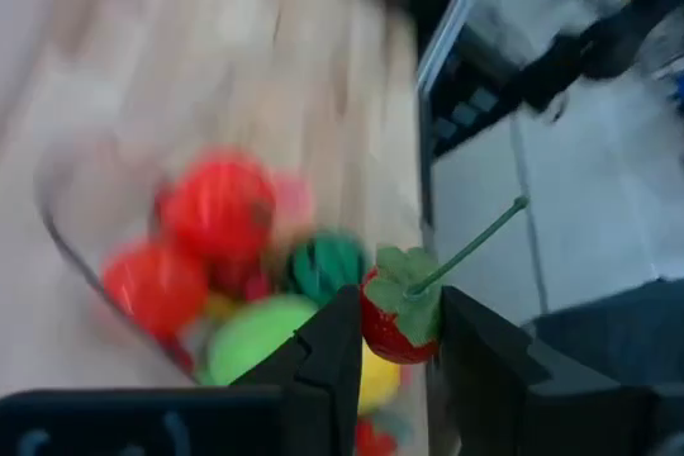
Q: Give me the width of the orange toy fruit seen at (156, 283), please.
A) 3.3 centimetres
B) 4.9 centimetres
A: B)
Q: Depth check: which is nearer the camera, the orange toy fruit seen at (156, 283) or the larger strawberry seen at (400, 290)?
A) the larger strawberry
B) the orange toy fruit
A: A)
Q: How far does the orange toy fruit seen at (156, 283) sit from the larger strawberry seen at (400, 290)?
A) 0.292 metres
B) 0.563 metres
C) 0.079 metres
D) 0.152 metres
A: D)
